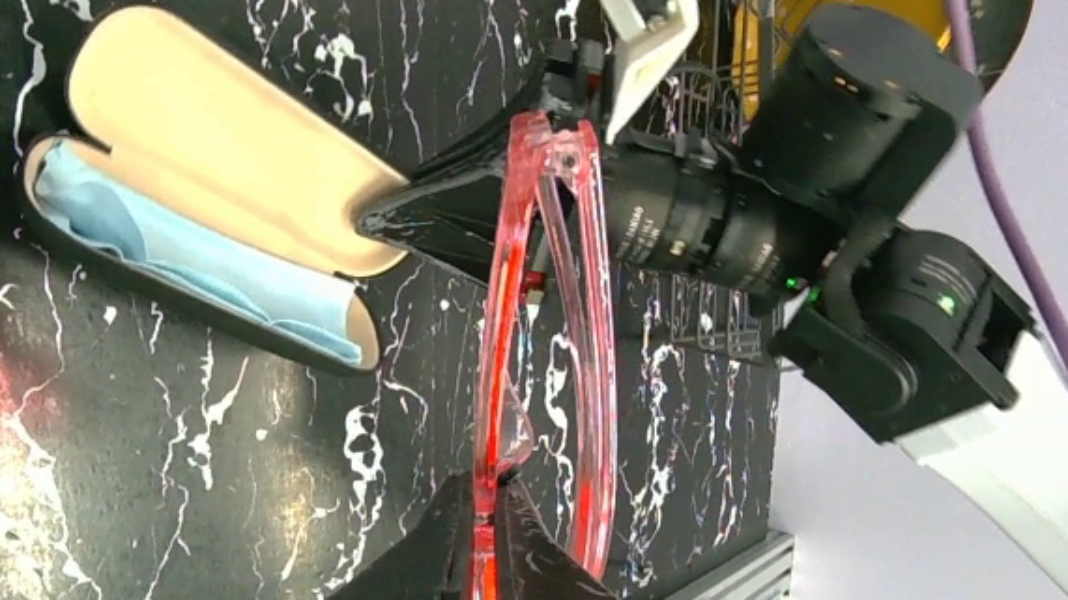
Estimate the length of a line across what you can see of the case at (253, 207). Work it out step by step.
Real span ≈ 14.2 cm
Edges: (74, 116), (381, 272)
Span in the image = √((381 − 74)² + (272 − 116)²) = 344 px
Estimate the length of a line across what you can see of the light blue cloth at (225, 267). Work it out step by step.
Real span ≈ 13.4 cm
Edges: (38, 175), (345, 326)
Span in the image = √((345 − 38)² + (326 − 175)²) = 342 px
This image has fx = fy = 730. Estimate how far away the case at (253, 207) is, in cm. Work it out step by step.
Distance = focal length × real span ÷ span in the image = 730 × 14.2 ÷ 344 = 30.1 cm
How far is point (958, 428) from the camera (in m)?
0.298
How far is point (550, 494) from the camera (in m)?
0.536
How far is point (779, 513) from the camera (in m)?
0.916
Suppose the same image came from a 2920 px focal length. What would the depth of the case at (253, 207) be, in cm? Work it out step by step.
Distance = focal length × real span ÷ span in the image = 2920 × 14.2 ÷ 344 = 120.5 cm
